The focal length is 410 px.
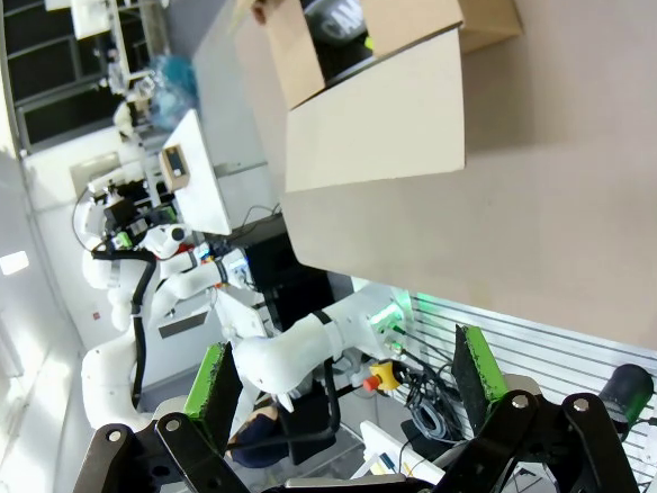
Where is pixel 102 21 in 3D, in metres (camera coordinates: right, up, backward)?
(-2.067, 2.064, -2.959)

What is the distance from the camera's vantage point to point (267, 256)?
1.90m

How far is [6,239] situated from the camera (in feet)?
8.93

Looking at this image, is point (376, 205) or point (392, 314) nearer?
point (376, 205)

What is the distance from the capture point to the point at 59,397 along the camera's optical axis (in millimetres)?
2625

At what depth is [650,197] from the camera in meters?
0.29

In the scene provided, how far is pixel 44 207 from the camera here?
377.9 cm

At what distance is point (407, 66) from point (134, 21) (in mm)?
4608

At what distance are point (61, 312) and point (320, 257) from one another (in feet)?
13.07

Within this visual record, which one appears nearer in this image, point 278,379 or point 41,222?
point 278,379

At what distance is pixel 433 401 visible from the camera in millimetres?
902

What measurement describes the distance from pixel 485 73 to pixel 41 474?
2.74 meters

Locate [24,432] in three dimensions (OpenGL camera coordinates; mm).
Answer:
(-1825, -1112, -1781)

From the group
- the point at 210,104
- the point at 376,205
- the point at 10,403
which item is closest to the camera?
the point at 376,205

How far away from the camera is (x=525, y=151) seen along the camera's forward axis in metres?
0.40

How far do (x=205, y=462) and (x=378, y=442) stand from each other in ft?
3.54

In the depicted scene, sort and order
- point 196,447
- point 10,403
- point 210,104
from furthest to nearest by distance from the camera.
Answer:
point 210,104 → point 10,403 → point 196,447

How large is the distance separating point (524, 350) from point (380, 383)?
1.516 ft

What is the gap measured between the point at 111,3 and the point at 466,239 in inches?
156.45

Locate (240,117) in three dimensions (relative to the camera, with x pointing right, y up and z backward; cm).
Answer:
(-64.1, 93.7, -283.8)

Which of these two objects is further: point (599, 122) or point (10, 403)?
point (10, 403)

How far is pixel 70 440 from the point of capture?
2455 millimetres

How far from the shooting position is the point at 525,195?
0.42m
